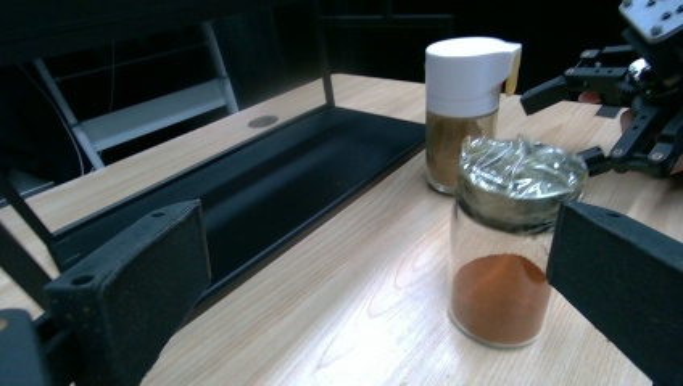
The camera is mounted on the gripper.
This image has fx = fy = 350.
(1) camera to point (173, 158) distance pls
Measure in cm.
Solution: 37.8 cm
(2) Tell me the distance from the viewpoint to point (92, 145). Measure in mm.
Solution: 1210 mm
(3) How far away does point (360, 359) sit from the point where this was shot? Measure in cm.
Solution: 15.5 cm
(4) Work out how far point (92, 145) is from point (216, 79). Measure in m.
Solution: 0.537 m
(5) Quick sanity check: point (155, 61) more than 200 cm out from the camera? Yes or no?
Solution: no
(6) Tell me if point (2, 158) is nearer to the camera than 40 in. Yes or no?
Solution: no
